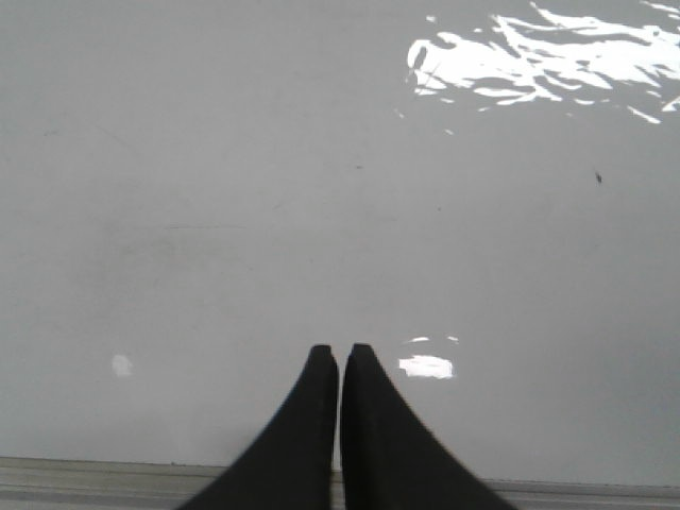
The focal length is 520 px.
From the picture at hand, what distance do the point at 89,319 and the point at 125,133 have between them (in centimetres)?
6.7

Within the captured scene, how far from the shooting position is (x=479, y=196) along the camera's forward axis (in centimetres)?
17.7

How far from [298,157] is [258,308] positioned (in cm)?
5.4

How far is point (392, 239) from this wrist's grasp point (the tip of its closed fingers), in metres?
0.070

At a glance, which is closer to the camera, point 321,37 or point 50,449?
point 50,449

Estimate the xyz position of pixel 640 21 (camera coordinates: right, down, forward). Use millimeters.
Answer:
(105, -74, 185)

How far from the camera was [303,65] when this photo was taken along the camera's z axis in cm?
19.1

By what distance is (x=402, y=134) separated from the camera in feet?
0.603

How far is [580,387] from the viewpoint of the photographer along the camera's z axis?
0.163 meters

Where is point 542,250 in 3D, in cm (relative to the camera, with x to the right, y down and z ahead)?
(6.6, 0.5, 17.2)

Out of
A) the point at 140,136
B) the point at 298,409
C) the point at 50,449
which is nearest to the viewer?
the point at 298,409

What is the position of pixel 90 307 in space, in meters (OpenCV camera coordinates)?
(-0.085, 0.025, 0.179)

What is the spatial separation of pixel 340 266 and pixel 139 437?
84mm

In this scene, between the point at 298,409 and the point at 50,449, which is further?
the point at 50,449

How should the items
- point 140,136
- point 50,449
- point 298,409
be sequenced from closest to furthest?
point 298,409 → point 50,449 → point 140,136

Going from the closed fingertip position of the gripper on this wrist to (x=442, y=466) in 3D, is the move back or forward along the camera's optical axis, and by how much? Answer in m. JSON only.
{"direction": "back", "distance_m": 0.046}

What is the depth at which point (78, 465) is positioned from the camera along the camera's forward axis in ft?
0.536

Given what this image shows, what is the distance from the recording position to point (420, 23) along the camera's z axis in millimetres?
191

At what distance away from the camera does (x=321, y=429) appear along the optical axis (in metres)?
0.079

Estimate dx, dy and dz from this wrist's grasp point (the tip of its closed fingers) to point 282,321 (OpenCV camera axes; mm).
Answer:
(-19, -4, 57)

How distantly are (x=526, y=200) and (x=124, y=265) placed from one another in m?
0.138

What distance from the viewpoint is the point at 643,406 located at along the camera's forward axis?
161 millimetres

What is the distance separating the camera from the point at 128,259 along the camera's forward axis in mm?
181

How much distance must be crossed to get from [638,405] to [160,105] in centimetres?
18.7

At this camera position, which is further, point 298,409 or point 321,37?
point 321,37

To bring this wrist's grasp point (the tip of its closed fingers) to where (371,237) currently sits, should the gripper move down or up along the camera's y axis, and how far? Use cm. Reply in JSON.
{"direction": "up", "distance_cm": 3.2}

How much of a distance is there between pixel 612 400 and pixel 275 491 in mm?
135
